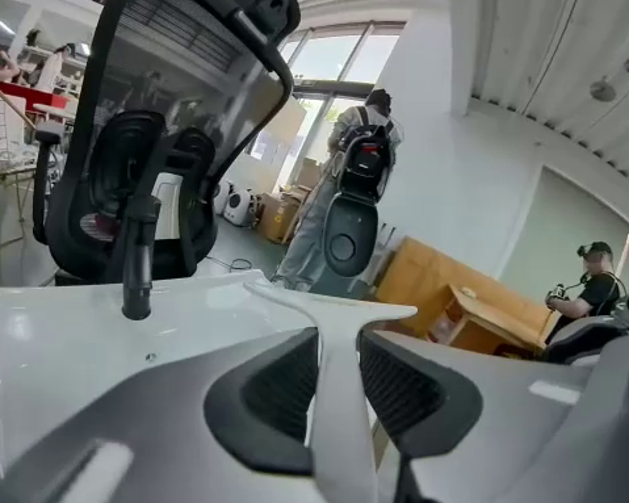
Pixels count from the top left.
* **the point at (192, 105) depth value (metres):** 0.35
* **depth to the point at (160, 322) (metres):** 0.26
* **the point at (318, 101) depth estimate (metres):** 3.09
